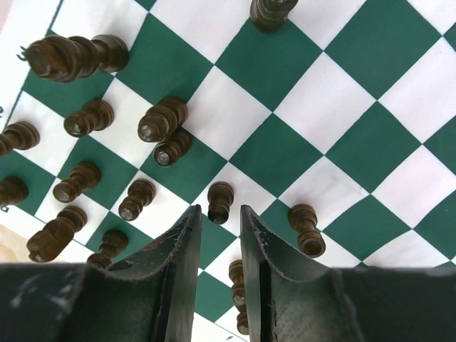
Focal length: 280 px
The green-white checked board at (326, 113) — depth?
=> 14.3 cm
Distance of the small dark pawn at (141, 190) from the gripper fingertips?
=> 4.7 cm
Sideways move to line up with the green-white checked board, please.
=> 5.5 cm right
